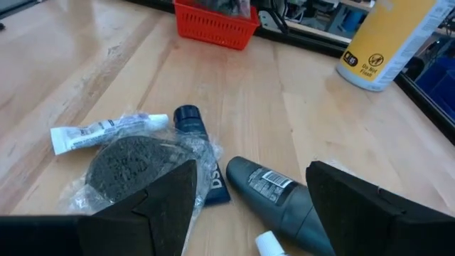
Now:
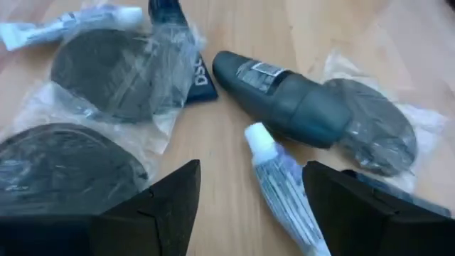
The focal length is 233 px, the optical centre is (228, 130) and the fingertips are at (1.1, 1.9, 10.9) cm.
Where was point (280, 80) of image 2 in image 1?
[288, 191]
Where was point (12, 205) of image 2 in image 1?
out of view
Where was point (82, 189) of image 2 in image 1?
out of view
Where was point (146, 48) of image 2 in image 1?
[172, 156]
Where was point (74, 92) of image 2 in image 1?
[105, 194]
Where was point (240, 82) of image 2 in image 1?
[252, 190]
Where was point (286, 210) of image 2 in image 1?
out of view
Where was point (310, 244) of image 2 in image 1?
out of view
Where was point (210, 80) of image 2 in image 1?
[223, 183]
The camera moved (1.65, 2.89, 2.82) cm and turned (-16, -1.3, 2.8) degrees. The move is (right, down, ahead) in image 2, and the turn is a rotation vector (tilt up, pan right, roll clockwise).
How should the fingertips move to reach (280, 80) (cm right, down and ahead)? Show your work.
Same point in image 1: (288, 191)
Lens distortion: small
Corrected for the turn = (288, 191) rotated by (16, 1.3, -2.8) degrees = (293, 122)
Disparity in y = 122 − 80 = 42 px
Pixels from centre = 122 − 130 = -8 px
Depth = (focal length × move down − pixels from centre × move ahead) ÷ disparity = (233 × 2.89 − (-8) × 2.82) ÷ 42 = (673.37 − (-22.56)) ÷ 42 = 695.93 ÷ 42 = 16.6 cm
Right of the camera = (x − centre x) × depth ÷ focal length = (280 − 228) × 16.6 ÷ 233 = 3.7 cm
Down from the camera = (y − centre y) × depth ÷ focal length = (80 − 130) × 16.6 ÷ 233 = -3.6 cm
From the fingertips = (right, down, depth) − fingertips = (3.7, -3.6, 16.6) − (1.1, 1.9, 10.9) = (2.6, -5.5, 5.7) cm
Is that point where the fingertips would close? no
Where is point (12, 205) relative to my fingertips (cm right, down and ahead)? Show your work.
Same point in image 1: out of view, so can't triangulate
Estimated depth ≈ 11.6 cm
Right of the camera ≈ -10.9 cm
Down from the camera ≈ 3.8 cm
From the fingertips = (right, down, depth) − fingertips = (-10.9, 3.8, 11.6) − (1.1, 1.9, 10.9) = (-12.0, 1.9, 0.7) cm
Is that point where the fingertips would close? no
